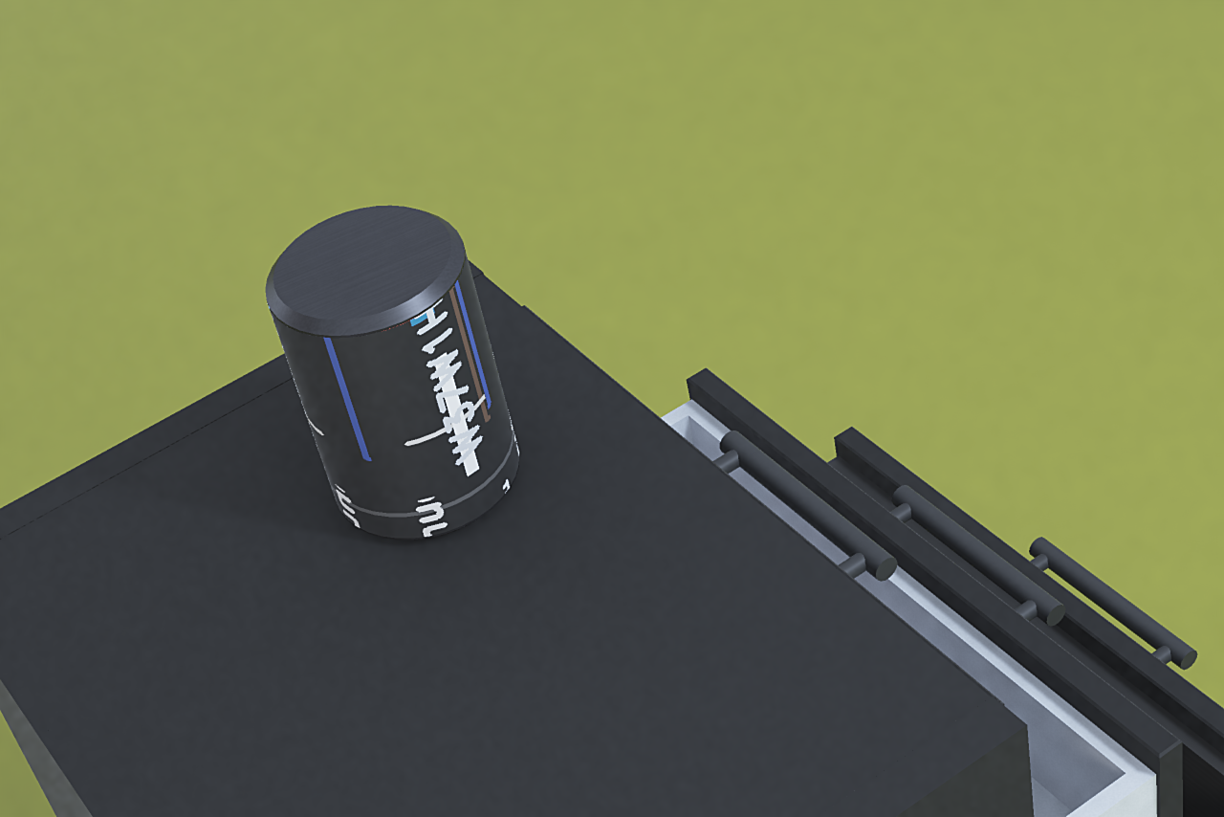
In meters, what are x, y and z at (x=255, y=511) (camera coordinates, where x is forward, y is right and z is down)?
(0.889, -0.141, 0.041)

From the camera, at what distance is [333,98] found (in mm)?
1985

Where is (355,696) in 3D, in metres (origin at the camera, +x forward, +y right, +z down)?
(0.805, -0.092, 0.103)

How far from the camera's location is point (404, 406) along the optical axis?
81.2 cm

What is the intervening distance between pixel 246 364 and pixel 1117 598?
32.92 inches

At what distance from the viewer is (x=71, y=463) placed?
1668 mm

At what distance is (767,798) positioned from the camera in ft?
2.429

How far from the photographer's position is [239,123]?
1.980 m

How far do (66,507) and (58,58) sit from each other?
129.9 cm

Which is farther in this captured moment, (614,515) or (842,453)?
(842,453)

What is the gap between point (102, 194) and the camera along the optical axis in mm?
1932

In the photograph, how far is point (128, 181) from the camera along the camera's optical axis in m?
1.941

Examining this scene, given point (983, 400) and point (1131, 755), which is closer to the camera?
point (1131, 755)

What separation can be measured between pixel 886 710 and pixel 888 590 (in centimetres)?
22.0

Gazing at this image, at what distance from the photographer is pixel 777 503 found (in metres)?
1.033

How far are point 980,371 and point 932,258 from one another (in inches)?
5.30

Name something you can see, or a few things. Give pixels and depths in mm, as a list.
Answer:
- can (395, 370): 801 mm
